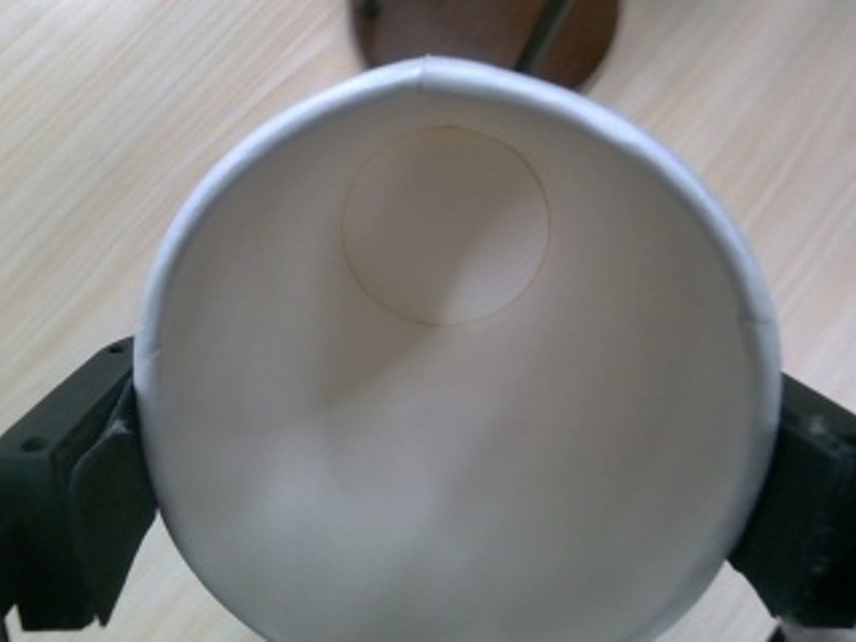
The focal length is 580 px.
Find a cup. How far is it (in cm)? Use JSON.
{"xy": [445, 402], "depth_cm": 11.0}
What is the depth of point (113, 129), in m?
0.231
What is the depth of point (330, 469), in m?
0.099
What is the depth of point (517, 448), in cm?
10.0
